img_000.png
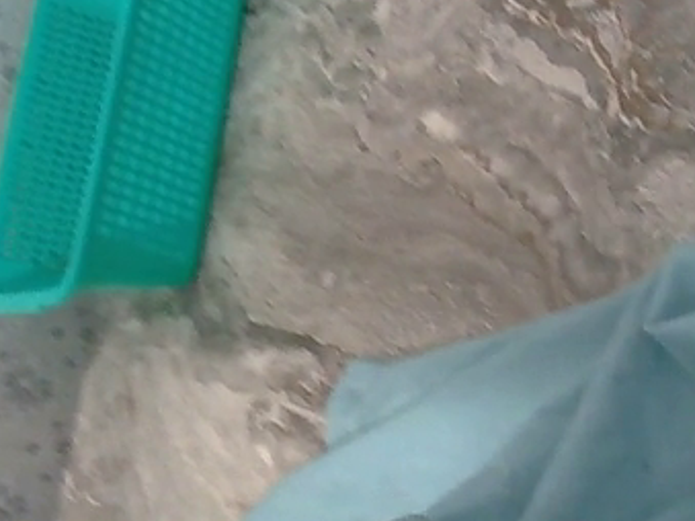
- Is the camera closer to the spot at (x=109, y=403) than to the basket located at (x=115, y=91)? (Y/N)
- N.
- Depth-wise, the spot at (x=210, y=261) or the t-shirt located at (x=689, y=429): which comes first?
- The t-shirt located at (x=689, y=429).
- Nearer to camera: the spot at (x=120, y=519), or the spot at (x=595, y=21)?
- The spot at (x=595, y=21).
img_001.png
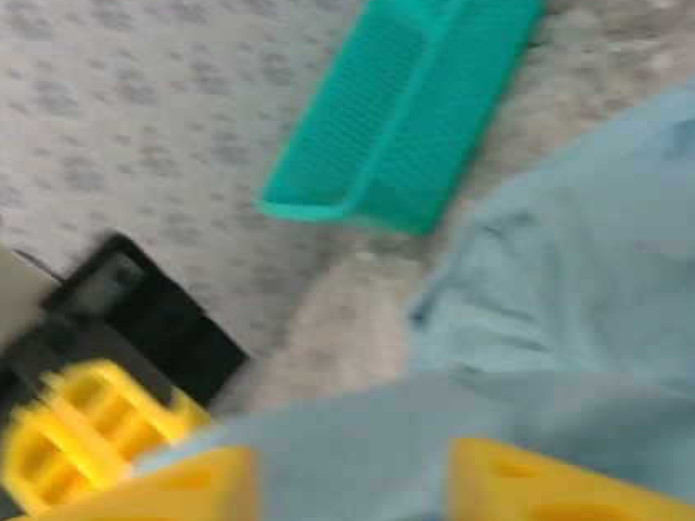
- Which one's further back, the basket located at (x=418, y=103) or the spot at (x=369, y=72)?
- The spot at (x=369, y=72).
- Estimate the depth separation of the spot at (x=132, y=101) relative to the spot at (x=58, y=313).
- About 53.8 centimetres.
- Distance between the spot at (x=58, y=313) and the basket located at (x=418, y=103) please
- About 43.1 centimetres.
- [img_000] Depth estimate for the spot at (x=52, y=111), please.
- About 76.0 centimetres.
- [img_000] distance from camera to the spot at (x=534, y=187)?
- About 37.1 centimetres.
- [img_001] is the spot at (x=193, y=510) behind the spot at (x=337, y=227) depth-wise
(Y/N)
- N.
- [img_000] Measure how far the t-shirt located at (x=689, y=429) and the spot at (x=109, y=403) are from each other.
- About 55.0 centimetres.
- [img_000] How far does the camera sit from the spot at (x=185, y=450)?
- About 56.9 centimetres.
